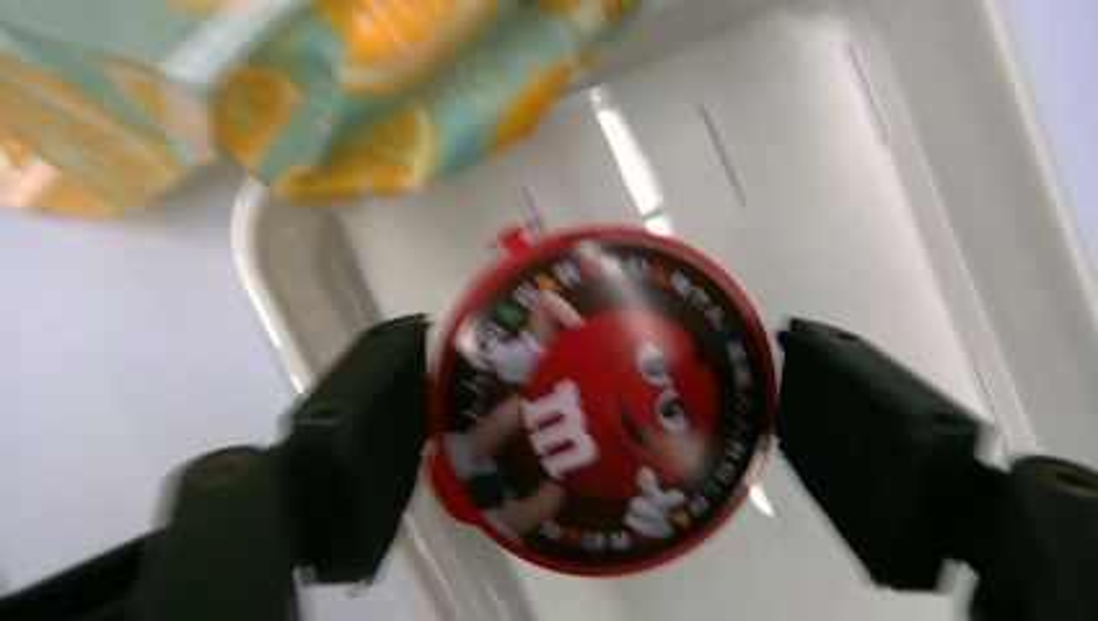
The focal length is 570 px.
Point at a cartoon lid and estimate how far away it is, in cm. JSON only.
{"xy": [604, 397], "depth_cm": 9.9}
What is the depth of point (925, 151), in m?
0.187
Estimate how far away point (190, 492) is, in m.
0.059
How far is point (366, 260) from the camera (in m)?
0.169
